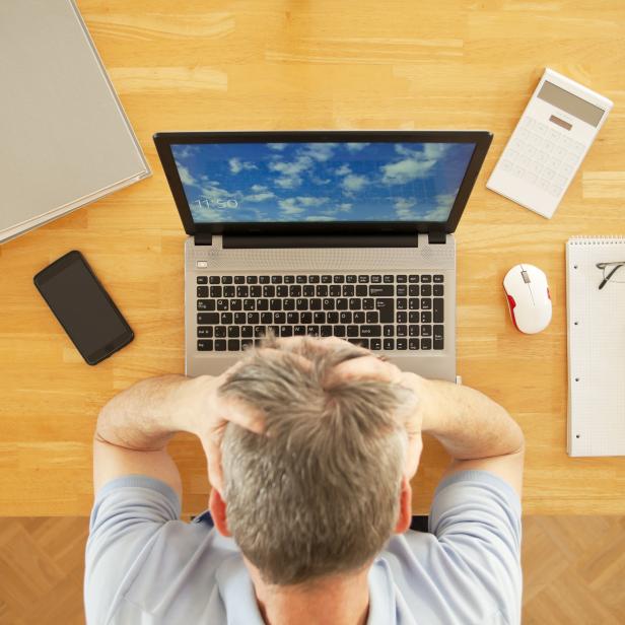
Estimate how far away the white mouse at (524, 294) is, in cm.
95.4
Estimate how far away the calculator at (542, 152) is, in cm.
98.6
